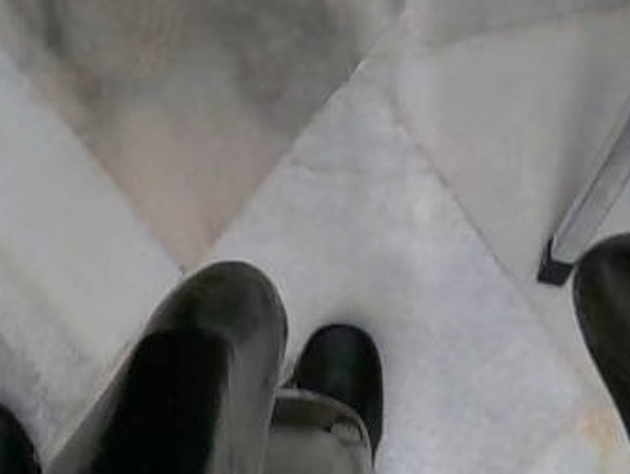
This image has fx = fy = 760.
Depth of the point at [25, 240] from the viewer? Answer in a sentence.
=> That's 0.676 meters.
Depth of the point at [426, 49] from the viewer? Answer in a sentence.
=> That's 0.648 meters.
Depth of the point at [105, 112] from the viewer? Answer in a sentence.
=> That's 0.672 meters.
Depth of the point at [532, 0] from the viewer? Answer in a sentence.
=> That's 0.640 meters.
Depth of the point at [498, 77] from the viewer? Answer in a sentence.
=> That's 0.642 meters.
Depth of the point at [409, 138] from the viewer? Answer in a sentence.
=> That's 0.648 meters.
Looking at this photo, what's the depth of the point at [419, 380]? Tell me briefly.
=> About 0.642 meters from the camera.
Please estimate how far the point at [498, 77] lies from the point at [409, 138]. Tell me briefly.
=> Somewhere around 0.092 meters.
